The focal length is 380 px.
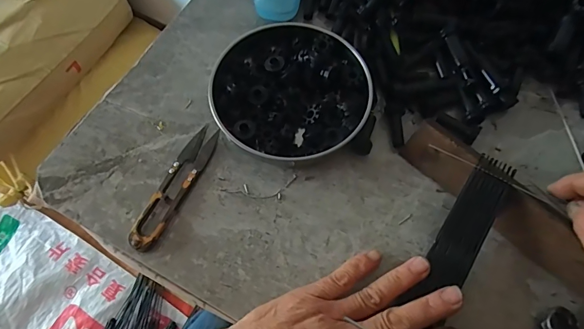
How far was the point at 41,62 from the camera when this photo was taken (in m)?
0.946

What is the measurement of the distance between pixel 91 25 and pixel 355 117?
981 mm

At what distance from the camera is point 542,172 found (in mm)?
337

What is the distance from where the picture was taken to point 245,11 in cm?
40.9

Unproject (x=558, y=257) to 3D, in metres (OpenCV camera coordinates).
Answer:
(0.205, 0.071, 0.295)

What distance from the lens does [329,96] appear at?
34.7 cm

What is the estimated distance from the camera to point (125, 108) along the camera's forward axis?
1.179 ft

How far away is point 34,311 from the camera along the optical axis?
100.0 centimetres

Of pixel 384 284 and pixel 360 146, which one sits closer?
pixel 384 284

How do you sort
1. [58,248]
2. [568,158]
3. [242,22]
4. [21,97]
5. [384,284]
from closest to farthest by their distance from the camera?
1. [384,284]
2. [568,158]
3. [242,22]
4. [21,97]
5. [58,248]

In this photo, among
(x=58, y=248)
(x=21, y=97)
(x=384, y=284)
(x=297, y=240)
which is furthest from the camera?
(x=58, y=248)

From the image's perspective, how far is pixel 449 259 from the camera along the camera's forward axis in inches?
11.30

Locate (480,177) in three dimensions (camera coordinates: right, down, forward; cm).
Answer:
(14.8, 1.1, 30.4)

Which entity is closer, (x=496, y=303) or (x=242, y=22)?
(x=496, y=303)

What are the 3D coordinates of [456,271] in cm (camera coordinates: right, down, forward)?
(12.0, 7.9, 28.2)

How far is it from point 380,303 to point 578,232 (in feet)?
0.480

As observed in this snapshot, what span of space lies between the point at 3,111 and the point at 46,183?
74.3 cm

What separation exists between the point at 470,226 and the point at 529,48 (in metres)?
0.198

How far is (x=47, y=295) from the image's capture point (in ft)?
3.340

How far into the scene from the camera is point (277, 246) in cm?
30.7

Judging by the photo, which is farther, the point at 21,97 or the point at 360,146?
the point at 21,97

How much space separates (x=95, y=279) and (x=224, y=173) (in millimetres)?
897

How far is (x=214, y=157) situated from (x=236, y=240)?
0.251 feet
